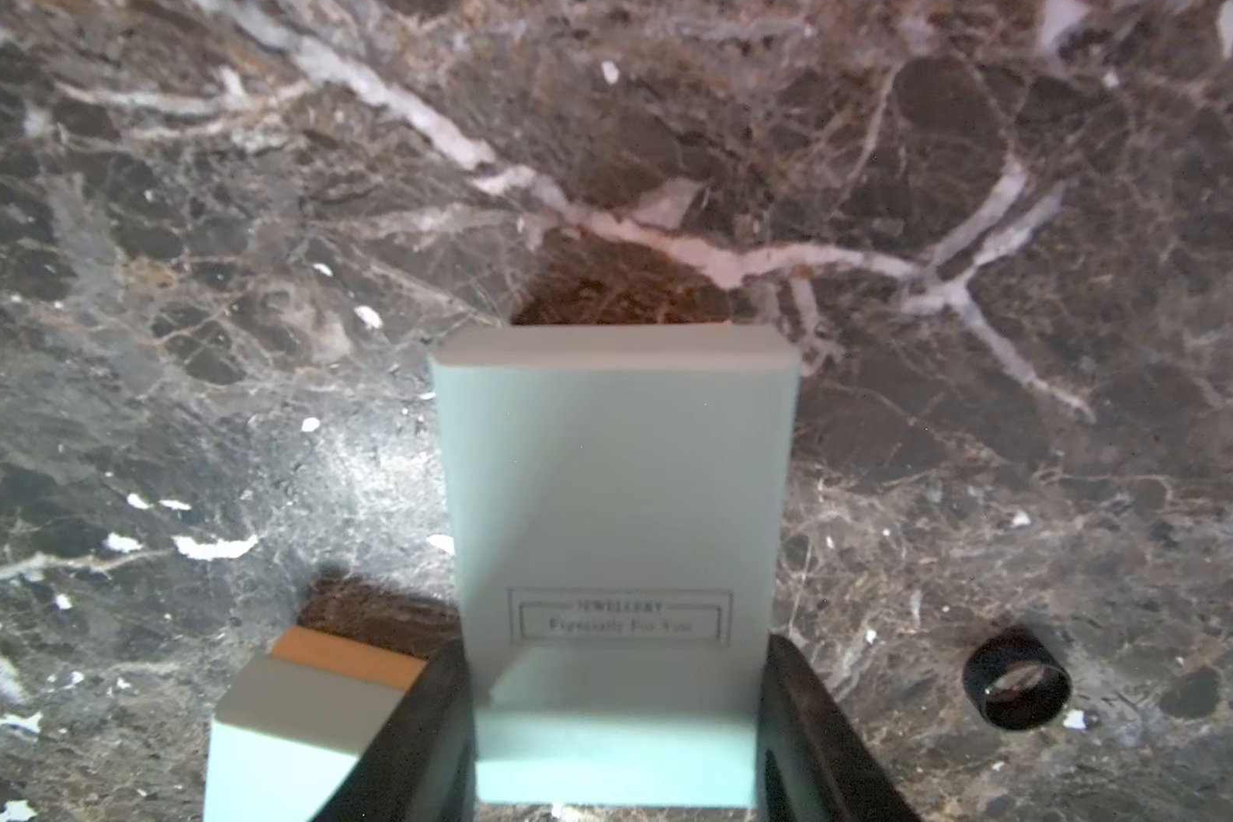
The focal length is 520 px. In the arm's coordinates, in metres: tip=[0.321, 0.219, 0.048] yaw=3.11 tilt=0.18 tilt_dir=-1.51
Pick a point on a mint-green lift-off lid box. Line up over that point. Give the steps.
Mint-green lift-off lid box: pixel (613, 435)
Spot straight below the gripper: (611, 667)
Error right in the picture ≈ 0.001 m
Error up in the picture ≈ 0.045 m
Picture right, in the arm's axes = (cos(yaw), sin(yaw)) = (cos(3.11), sin(3.11)) = (-1.000, 0.032)
Picture up, in the arm's axes = (-sin(yaw), cos(yaw)) = (-0.032, -1.000)
Move = error right × picture right + error up × picture up = 0.001 × (-1.000, 0.032) + 0.045 × (-0.032, -1.000) = (-0.002, -0.045) m
Target = tip + move = (0.321, 0.219) + (-0.002, -0.045) = (0.319, 0.174) m
Length of the move = √((-0.002)² + (-0.045)²) = 0.045 m
Lined up before the move (within 0.02 m)? 0.045 ≥ 0.02, so no
